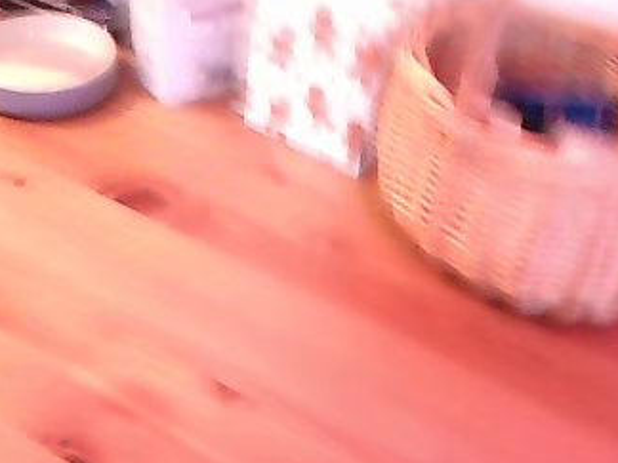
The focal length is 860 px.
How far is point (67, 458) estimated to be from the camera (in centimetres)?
43.6

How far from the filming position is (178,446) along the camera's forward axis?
17.79 inches

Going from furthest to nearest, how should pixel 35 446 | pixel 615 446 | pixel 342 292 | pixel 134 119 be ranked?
pixel 134 119, pixel 342 292, pixel 615 446, pixel 35 446

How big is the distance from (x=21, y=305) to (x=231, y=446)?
167mm

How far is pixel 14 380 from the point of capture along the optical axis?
47.4 centimetres

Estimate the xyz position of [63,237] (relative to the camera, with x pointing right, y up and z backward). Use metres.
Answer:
(-0.166, -0.003, -0.577)

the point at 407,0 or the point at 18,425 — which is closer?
the point at 18,425

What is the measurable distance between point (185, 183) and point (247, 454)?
25.1 centimetres

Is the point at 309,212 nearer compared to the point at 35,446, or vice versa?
the point at 35,446

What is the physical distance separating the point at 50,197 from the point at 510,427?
0.348 m

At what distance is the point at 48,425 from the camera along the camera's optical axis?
45.2 cm

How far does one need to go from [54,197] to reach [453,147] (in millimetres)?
281

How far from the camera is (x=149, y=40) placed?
0.702 metres

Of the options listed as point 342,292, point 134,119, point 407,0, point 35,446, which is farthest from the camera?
point 134,119

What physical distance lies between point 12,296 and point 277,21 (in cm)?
27.5

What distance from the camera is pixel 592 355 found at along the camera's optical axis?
0.544 metres

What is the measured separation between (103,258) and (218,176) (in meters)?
0.125

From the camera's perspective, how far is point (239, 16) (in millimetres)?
703

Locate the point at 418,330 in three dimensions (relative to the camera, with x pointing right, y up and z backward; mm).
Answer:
(68, -62, -544)

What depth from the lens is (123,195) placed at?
62.0 cm

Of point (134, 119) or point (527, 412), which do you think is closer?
point (527, 412)

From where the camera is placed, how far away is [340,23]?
0.612 m

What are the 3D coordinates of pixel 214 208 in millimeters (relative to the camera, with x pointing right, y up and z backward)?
(-68, 17, -620)
